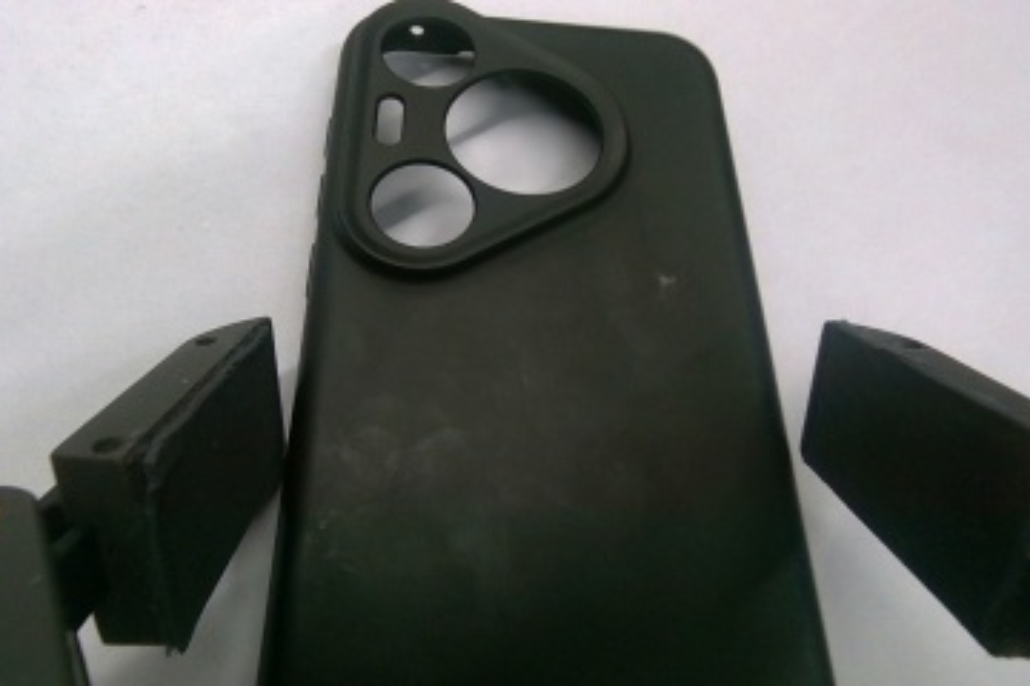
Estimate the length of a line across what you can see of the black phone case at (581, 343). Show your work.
True span ~ 7.4 cm
Opposite edges: (303, 342), (764, 345)
Apparent span = sqrt((764 - 303)**2 + (345 - 342)**2) = 461 px
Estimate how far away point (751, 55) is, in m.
0.145
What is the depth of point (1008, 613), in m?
0.063
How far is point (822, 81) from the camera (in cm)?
14.3
